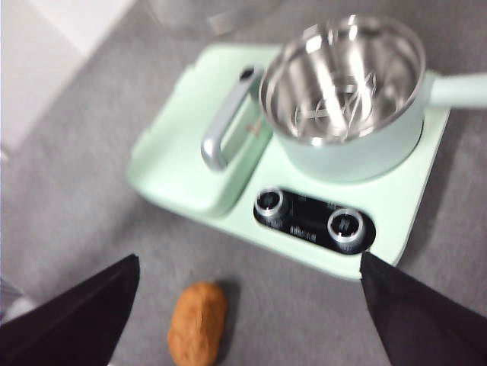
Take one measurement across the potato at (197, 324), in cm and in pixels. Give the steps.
Physical size ~ 5.8 cm
Edge pixels: (172, 318), (222, 331)
Apparent size = sqrt((222 - 172)**2 + (331 - 318)**2) = 52 px
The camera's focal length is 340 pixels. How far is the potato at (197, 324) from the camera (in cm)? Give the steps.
Distance = focal length * physical size / apparent size = 340 * 5.8 / 52 = 37.9 cm
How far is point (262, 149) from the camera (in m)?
0.425
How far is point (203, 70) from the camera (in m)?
0.500
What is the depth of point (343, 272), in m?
0.326
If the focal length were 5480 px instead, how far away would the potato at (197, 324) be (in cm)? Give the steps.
Distance = focal length * physical size / apparent size = 5480 * 5.8 / 52 = 611.2 cm
